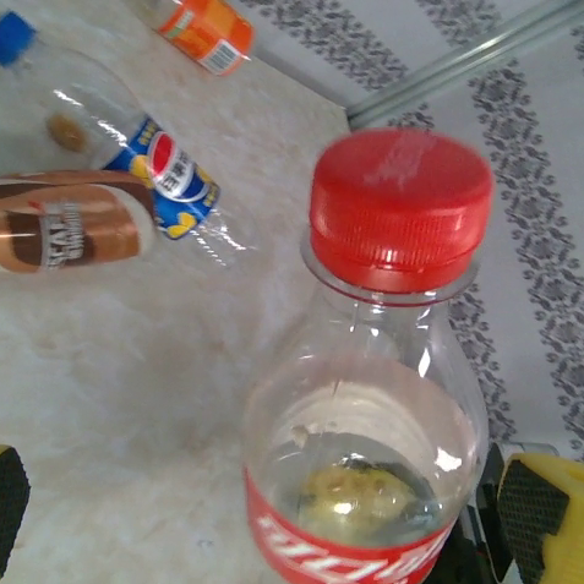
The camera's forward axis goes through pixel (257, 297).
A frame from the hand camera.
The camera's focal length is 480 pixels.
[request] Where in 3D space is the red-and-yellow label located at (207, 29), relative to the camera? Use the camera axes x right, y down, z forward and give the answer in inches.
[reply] (-1.8, -9.5, 17.0)
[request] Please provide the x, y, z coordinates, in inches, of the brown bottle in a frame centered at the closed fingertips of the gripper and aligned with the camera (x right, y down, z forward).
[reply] (-4.8, -2.9, 6.3)
